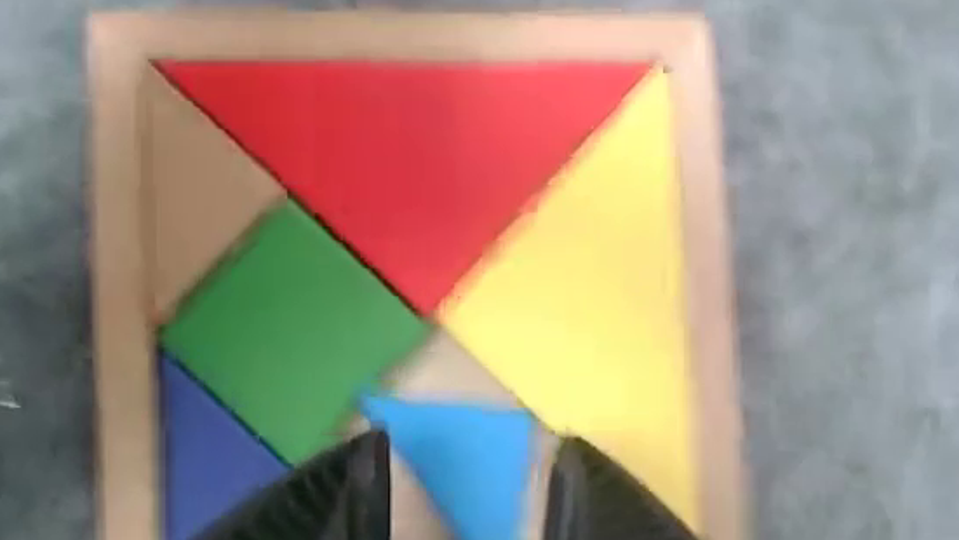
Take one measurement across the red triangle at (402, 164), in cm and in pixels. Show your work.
Physical size ≈ 4.2 cm
Edges: (402, 63), (402, 295)
Size in pixels = 295 - 63 = 232 px
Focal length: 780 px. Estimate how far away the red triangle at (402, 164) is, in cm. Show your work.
Depth = focal length × physical size / size in pixels = 780 × 4.2 / 232 = 14.1 cm
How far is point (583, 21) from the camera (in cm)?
14.4
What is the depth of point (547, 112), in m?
0.14
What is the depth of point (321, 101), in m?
0.14
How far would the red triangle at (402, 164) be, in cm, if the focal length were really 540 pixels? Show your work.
Depth = focal length × physical size / size in pixels = 540 × 4.2 / 232 = 9.8 cm
